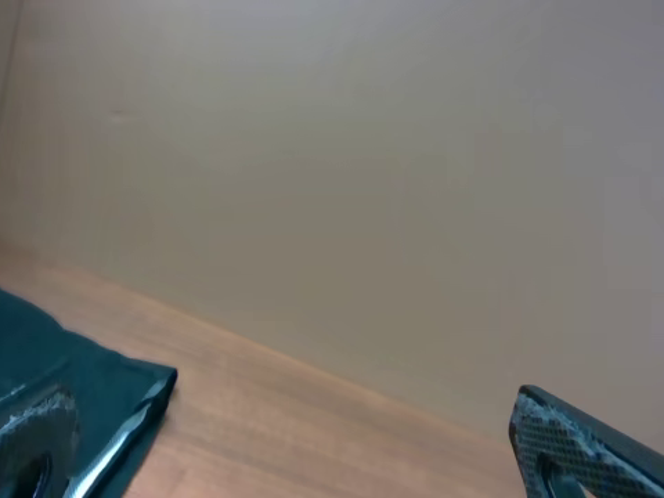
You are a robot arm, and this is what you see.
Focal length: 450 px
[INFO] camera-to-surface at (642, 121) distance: 55.5 centimetres.
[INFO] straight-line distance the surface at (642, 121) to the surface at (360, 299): 40.4 centimetres.
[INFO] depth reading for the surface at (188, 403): 47.8 centimetres.
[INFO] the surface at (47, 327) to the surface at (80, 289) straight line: 17.8 centimetres.
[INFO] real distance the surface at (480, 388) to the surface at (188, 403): 40.8 centimetres.
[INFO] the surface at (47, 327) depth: 44.5 centimetres.
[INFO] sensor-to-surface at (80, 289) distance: 61.0 centimetres.
